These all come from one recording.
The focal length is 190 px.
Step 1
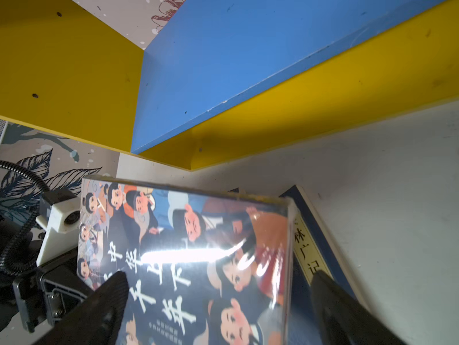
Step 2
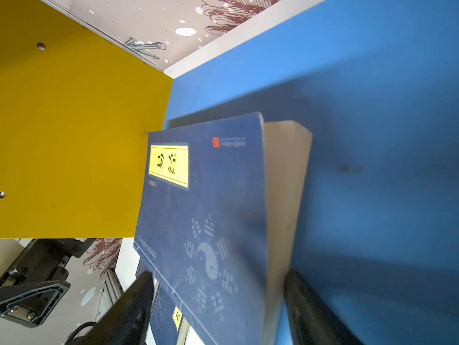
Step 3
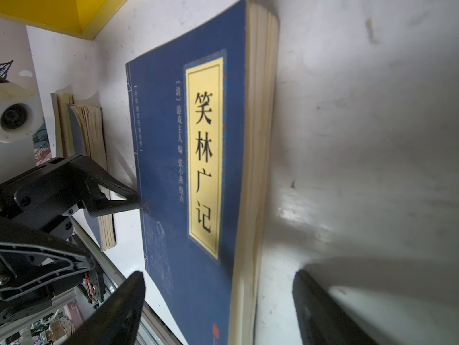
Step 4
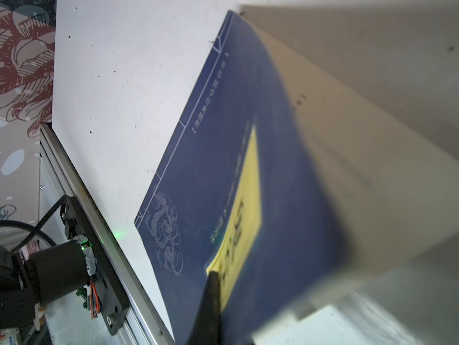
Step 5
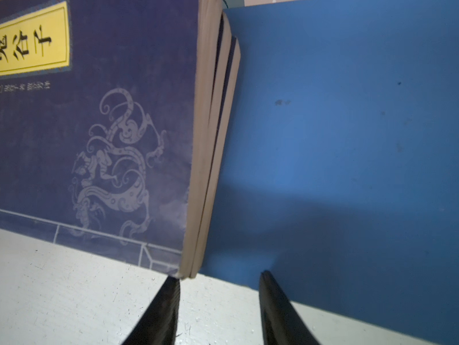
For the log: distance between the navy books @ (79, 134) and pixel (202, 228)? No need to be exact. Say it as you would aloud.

Eight centimetres

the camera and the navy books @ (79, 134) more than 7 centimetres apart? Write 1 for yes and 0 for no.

1

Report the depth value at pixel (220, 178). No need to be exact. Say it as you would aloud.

Twelve centimetres

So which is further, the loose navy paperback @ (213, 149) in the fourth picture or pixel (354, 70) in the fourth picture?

The loose navy paperback @ (213, 149) in the fourth picture

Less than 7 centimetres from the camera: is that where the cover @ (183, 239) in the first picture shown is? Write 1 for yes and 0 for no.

0

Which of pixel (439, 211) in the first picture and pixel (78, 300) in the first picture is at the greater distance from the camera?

Pixel (78, 300) in the first picture

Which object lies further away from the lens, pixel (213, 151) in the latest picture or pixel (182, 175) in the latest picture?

Pixel (213, 151) in the latest picture

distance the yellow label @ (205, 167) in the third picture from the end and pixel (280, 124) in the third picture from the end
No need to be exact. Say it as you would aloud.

Four centimetres

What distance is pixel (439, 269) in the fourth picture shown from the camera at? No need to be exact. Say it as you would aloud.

Eight centimetres

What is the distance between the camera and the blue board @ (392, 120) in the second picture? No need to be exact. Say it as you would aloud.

Eight centimetres

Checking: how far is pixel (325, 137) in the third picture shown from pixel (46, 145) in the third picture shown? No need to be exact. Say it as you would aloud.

Seventy-nine centimetres

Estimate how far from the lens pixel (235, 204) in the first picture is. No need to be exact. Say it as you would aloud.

Thirteen centimetres

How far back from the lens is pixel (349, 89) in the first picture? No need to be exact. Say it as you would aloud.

Twenty-four centimetres

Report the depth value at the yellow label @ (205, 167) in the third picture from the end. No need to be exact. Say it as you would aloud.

Ten centimetres

